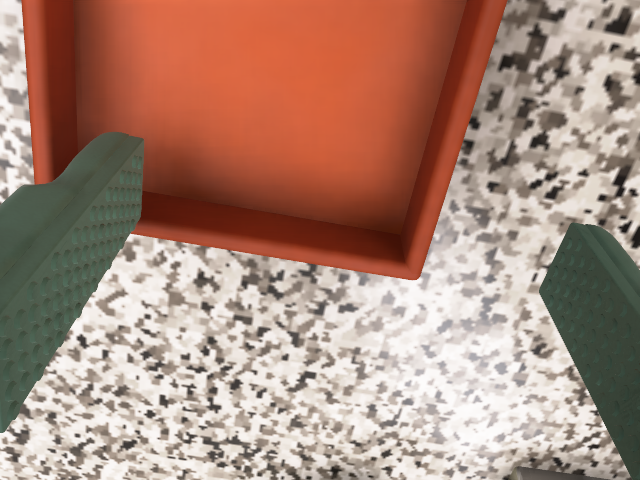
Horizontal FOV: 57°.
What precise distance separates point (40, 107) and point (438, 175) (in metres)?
0.09

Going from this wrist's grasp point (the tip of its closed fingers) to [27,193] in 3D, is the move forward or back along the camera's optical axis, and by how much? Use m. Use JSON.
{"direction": "back", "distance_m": 0.041}

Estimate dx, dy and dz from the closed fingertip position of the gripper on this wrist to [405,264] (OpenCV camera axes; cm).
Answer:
(1.4, 1.1, 0.6)

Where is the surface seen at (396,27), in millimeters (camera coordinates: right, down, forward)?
(18, -51, 139)

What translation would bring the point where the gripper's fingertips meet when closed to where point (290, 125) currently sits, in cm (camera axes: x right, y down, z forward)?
(-1.6, -2.5, 0.6)

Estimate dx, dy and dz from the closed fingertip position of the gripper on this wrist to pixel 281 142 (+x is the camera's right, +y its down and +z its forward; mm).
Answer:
(-19, -21, 8)

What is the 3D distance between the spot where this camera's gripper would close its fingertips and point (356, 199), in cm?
1.7

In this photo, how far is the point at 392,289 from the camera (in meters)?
0.21

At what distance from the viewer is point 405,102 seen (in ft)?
0.48

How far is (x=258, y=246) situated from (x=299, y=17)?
57mm

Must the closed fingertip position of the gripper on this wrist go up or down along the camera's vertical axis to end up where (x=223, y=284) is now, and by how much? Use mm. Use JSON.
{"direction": "down", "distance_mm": 21}

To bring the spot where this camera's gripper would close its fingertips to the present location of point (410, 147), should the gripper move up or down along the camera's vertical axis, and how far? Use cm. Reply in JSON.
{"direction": "up", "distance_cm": 1.9}

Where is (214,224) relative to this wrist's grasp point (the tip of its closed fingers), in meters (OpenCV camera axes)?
(-0.036, 0.001, 0.006)

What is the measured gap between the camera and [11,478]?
27.0cm

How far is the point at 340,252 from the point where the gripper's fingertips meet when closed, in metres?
0.01

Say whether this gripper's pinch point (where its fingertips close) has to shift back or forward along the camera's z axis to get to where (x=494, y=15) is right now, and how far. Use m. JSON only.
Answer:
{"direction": "back", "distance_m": 0.026}

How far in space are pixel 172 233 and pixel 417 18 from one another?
8.0 centimetres

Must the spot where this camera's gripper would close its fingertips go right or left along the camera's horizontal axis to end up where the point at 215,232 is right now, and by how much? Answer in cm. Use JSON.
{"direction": "left", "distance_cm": 3.5}

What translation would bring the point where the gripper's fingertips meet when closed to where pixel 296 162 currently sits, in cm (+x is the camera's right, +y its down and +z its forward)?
(-1.5, -1.6, 1.1)

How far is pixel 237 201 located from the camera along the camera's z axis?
0.16 metres
